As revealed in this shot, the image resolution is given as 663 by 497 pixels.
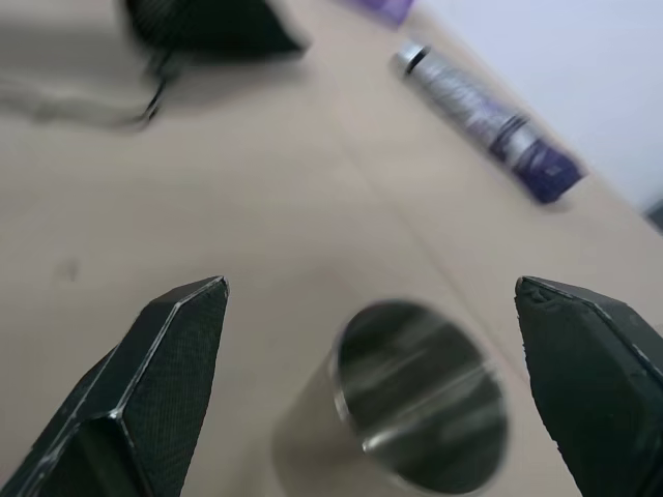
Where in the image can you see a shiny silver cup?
(415, 405)

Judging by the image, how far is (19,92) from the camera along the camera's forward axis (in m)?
0.229

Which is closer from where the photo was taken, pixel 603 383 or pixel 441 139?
pixel 603 383

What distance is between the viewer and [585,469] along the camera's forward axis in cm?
7.1

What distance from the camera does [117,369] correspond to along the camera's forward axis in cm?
6.3

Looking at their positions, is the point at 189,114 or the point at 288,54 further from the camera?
the point at 288,54

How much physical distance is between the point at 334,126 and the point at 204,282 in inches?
10.54

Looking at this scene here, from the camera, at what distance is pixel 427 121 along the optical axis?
1.356 ft

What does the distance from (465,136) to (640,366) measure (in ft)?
1.314

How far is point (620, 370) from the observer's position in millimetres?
64

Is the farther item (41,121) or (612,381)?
(41,121)

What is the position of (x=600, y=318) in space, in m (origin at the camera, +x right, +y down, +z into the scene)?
(0.048, 0.012, 0.071)

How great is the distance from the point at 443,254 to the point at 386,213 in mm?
50

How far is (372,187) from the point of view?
1.014 feet

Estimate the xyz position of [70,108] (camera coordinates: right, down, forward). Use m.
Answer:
(-0.147, -0.083, 0.236)

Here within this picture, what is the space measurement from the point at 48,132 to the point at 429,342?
22.5cm

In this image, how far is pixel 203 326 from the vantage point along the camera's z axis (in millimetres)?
86

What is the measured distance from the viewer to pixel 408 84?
1.472ft
